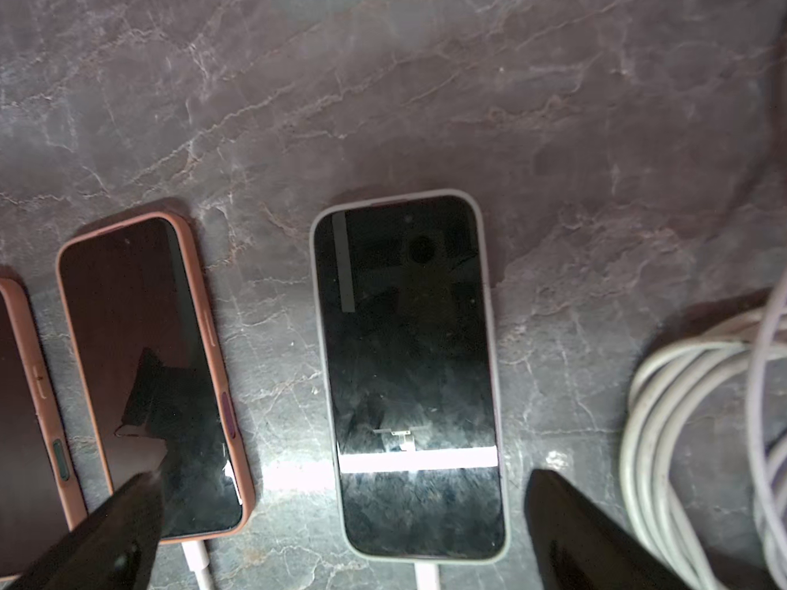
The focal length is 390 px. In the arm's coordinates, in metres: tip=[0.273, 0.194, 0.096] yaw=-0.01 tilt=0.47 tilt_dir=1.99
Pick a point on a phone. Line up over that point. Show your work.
Phone: at (397, 251)
Going straight down, the gripper lands at: (377, 390)
Gap right in the image ≈ 0.008 m
Gap up in the image ≈ 0.058 m
Image right, in the arm's axes = (cos(yaw), sin(yaw)) = (cos(-0.01), sin(-0.01)) = (1.000, -0.010)
Image up, in the arm's axes = (-sin(yaw), cos(yaw)) = (0.010, 1.000)
Move = gap right × image right + gap up × image up = 0.008 × (1.000, -0.010) + 0.058 × (0.010, 1.000) = (0.009, 0.058) m
Target = tip + move = (0.273, 0.194) + (0.009, 0.058) = (0.282, 0.252) m
Length of the move = √(0.009² + 0.058²) = 0.059 m
Already lined up (within 0.02 m)? 0.059 ≥ 0.02, so no
